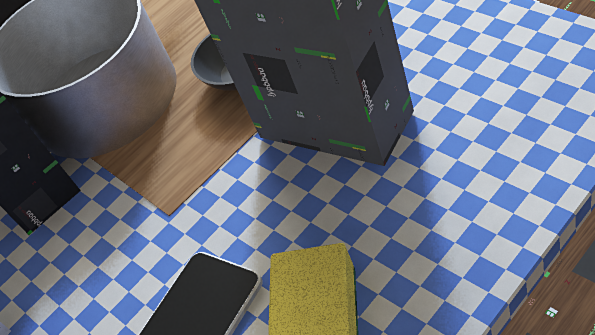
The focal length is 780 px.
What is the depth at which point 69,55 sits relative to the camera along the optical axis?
89.5 cm

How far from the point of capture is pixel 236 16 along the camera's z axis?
61.9 cm

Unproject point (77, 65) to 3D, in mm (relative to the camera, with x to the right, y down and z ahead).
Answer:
(-251, -116, 903)

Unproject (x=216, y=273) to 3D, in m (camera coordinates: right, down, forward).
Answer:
(-0.068, 0.089, 0.658)

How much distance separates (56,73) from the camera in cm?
89.3

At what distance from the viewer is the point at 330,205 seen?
2.232 feet

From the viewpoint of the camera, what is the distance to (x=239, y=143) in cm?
75.7

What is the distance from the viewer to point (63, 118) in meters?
0.758

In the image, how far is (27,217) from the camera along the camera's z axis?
0.749m

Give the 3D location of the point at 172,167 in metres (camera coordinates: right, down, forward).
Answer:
(-0.121, 0.000, 0.762)

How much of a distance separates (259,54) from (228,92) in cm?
16.9

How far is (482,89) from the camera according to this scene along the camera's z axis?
71.6 cm

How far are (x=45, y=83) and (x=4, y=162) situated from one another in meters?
0.199

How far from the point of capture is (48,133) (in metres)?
0.783
